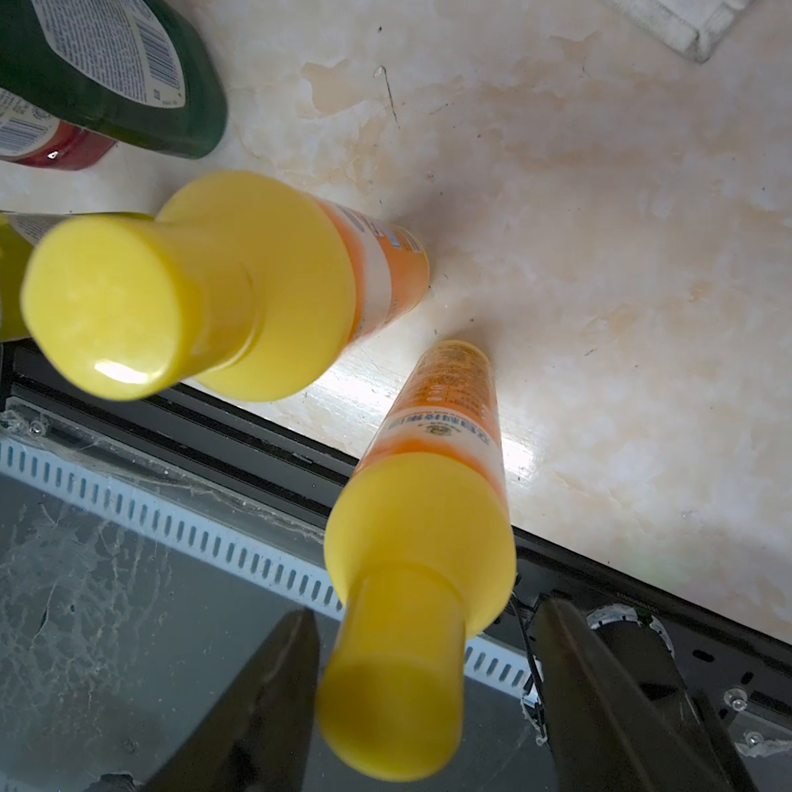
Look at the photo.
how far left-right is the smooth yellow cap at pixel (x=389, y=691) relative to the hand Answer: left: 0.7 cm
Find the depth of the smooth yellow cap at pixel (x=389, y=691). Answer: 8.0 cm
